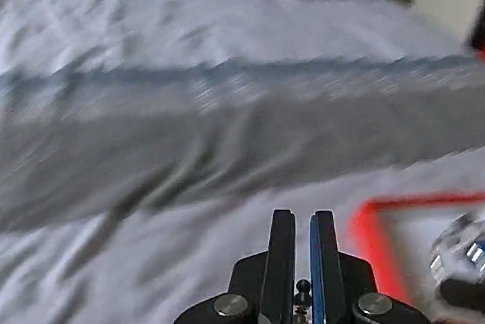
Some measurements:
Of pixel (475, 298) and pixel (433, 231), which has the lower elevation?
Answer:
Pixel (433, 231)
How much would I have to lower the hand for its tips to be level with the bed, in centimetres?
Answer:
Approximately 19.9 centimetres
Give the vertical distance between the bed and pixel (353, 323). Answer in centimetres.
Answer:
Approximately 22.6 centimetres
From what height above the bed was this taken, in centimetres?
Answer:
Approximately 29.8 centimetres
